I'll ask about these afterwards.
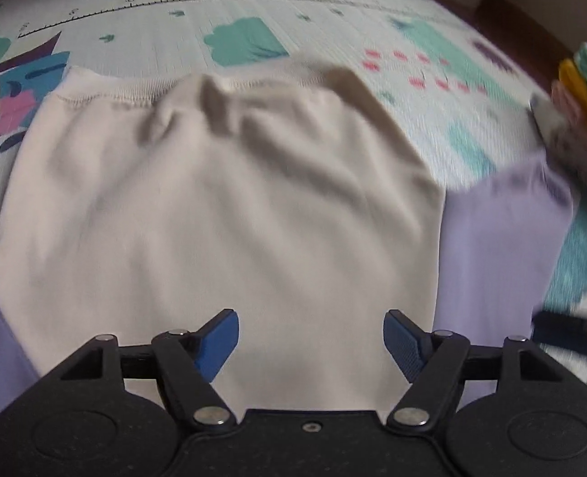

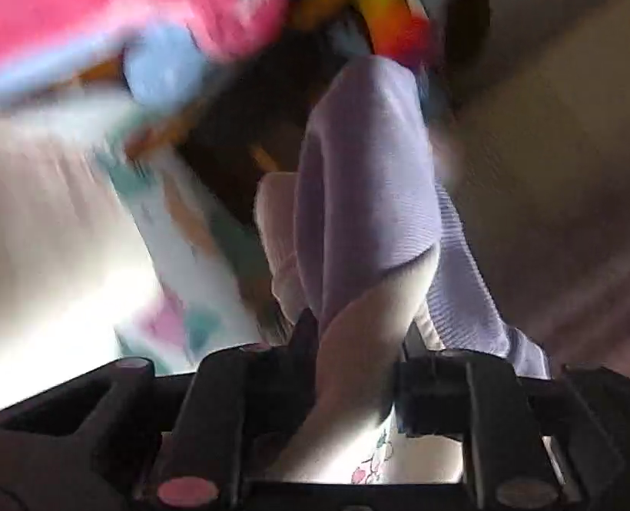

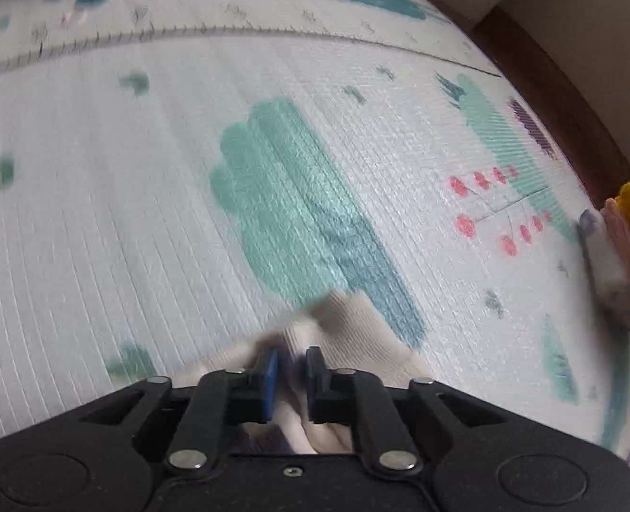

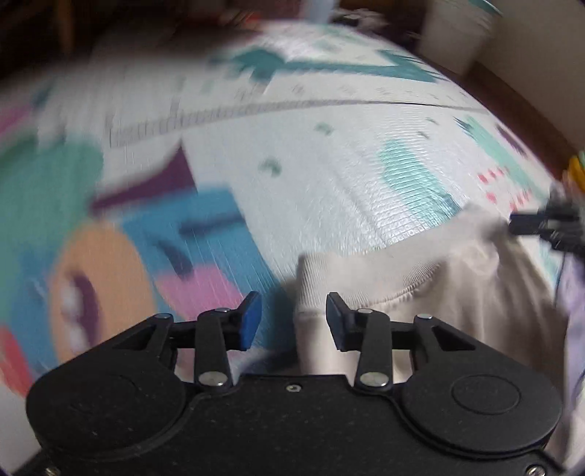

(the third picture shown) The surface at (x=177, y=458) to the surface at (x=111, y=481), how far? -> 1.4cm
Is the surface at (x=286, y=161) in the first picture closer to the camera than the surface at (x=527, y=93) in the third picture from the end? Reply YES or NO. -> YES
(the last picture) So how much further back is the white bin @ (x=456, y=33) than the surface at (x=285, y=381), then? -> 81.5cm
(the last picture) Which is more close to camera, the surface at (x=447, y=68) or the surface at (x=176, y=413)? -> The surface at (x=176, y=413)
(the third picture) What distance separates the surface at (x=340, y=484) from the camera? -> 5.3cm
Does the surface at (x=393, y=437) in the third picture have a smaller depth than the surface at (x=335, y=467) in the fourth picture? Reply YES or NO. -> NO
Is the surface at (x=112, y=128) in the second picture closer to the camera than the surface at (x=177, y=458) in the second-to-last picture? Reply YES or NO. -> NO
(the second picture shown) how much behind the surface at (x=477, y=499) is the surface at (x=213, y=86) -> 96.1cm
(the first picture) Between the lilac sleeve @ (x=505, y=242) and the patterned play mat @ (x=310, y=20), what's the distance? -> 36.4cm
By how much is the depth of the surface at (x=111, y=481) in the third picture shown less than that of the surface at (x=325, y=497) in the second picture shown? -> 2.1cm
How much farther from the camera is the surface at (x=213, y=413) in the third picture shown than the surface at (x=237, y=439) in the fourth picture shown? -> 3.3cm
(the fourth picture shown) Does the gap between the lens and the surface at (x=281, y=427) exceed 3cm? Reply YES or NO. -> YES
